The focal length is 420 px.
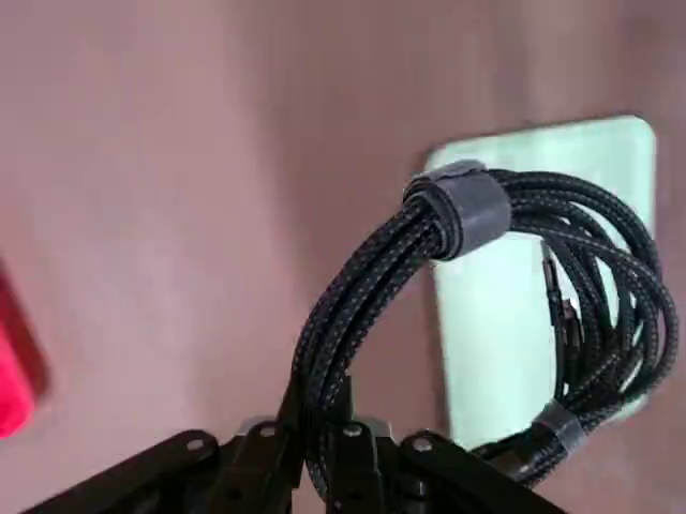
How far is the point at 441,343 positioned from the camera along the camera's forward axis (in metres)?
0.475

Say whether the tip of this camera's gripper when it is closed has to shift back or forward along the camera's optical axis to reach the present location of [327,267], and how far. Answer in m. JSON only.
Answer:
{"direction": "forward", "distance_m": 0.277}

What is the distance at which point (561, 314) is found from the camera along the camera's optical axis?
0.641 ft

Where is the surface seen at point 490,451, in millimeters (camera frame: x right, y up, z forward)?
(57, -74, 162)

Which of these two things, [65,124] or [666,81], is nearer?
[65,124]

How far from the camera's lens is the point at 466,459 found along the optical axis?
9.6 centimetres

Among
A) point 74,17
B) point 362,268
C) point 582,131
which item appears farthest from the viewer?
point 582,131

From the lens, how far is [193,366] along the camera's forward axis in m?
0.433

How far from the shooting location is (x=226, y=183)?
398mm

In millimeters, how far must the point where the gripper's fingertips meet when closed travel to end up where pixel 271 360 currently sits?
303

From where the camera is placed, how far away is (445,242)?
12.6 centimetres

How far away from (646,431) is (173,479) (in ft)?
2.165

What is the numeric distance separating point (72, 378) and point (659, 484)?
0.756 meters

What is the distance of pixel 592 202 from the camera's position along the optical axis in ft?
0.482

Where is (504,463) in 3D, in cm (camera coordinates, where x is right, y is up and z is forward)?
(6.0, -7.6, 15.6)

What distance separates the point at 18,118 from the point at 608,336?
18.22 inches

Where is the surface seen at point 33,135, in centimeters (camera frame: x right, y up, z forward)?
(-27.3, 11.2, 36.2)

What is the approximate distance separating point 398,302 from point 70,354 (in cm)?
33.7

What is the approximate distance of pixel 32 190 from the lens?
37.2 centimetres

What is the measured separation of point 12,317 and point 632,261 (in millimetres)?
481

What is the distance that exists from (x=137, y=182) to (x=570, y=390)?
379 millimetres

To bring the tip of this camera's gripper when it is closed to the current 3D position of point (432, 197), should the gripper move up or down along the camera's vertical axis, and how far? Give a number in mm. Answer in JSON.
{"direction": "up", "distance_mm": 71}

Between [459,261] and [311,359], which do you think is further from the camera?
[459,261]

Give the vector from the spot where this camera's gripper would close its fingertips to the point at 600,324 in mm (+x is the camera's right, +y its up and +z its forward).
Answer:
(119, 24, 23)

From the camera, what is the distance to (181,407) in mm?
440

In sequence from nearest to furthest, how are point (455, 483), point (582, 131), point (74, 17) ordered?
point (455, 483)
point (74, 17)
point (582, 131)
